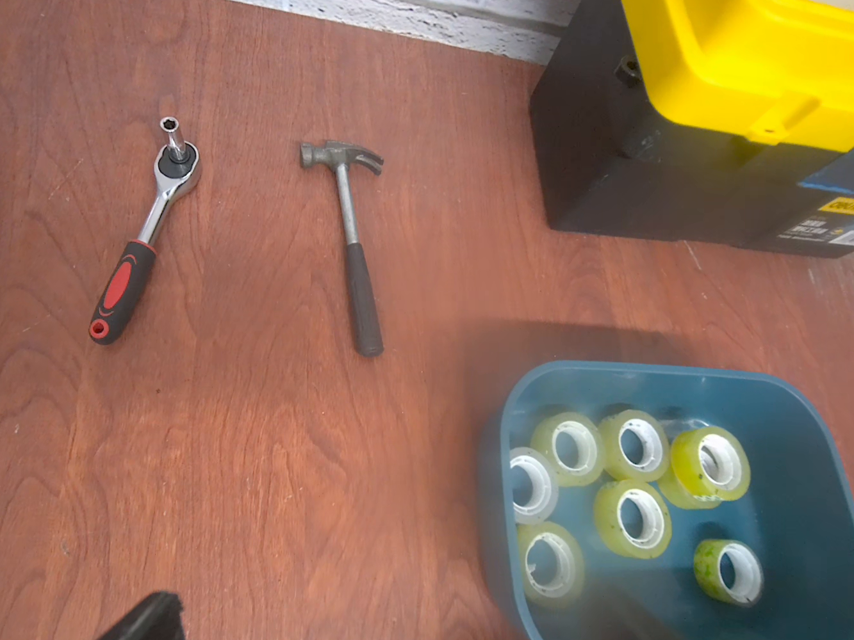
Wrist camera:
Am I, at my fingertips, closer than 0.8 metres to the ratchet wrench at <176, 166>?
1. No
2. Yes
2
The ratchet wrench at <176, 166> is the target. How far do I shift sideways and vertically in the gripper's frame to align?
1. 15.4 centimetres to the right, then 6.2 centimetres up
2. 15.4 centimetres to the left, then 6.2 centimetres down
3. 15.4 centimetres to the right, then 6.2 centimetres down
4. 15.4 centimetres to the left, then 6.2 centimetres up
4
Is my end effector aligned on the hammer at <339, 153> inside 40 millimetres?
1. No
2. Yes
1
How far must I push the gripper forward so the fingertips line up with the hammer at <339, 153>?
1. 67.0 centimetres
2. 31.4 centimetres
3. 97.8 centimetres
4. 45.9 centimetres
2
